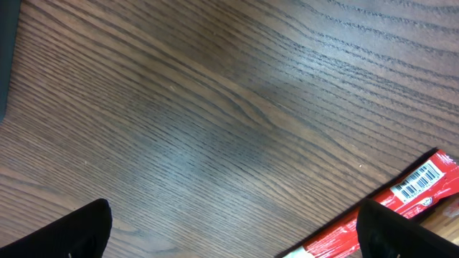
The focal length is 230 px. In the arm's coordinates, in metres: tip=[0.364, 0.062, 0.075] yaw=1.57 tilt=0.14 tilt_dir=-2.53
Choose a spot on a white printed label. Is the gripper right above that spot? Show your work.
White printed label: pixel (426, 175)
Spot straight below the gripper: (238, 138)
Gap right in the image: about 0.135 m
Gap up in the image: about -0.021 m
Image right, in the arm's axes = (cos(yaw), sin(yaw)) = (cos(1.57), sin(1.57)) = (0.001, 1.000)
Image up, in the arm's axes = (-sin(yaw), cos(yaw)) = (-1.000, 0.001)
Move = gap right * image right + gap up * image up = 0.135 * (0.001, 1.000) + (-0.021) * (-1.000, 0.001) = (0.021, 0.135) m
New position = tip + move = (0.364, 0.062) + (0.021, 0.135) = (0.385, 0.197) m
Distance to move = sqrt(0.021^2 + 0.135^2) = 0.137 m
Lined up (within 0.02 m)? 0.137 >= 0.02, so no
